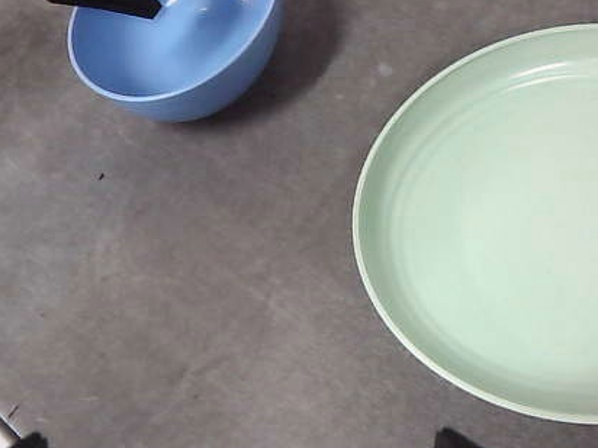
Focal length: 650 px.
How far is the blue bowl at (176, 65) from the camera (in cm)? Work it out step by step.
True span ~ 13.1 cm
Edges: (68, 35), (276, 35)
Apparent span = 276 - 68 = 208 px
Depth = focal length * true span / apparent span = 650 * 13.1 / 208 = 40.9 cm
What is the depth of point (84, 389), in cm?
37.5
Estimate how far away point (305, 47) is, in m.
0.412
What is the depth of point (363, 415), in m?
0.319
